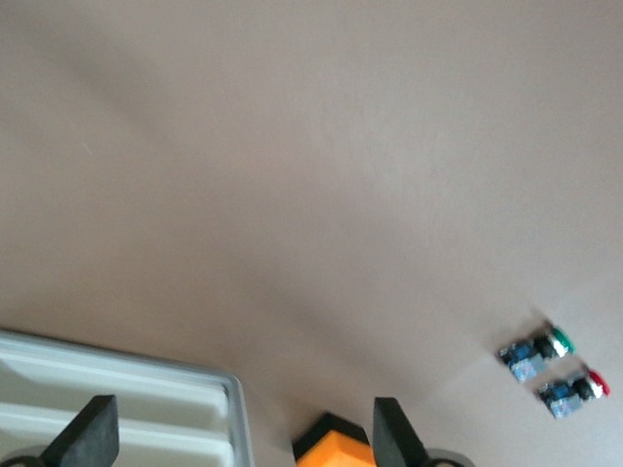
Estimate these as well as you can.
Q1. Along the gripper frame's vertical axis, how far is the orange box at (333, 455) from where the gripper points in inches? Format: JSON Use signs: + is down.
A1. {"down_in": 8.2}

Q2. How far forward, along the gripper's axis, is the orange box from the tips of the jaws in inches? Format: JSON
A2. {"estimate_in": 13.5}

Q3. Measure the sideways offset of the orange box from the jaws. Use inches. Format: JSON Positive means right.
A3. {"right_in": 3.2}

